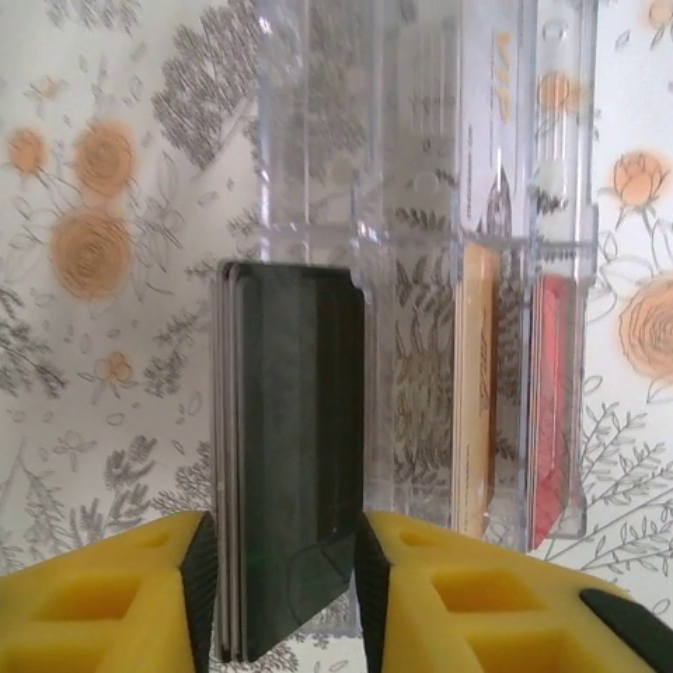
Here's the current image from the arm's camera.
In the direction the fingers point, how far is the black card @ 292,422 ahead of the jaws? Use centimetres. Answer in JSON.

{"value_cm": 3.4}

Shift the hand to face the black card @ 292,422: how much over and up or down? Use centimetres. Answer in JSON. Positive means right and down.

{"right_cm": 0.2, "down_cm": 0.0}

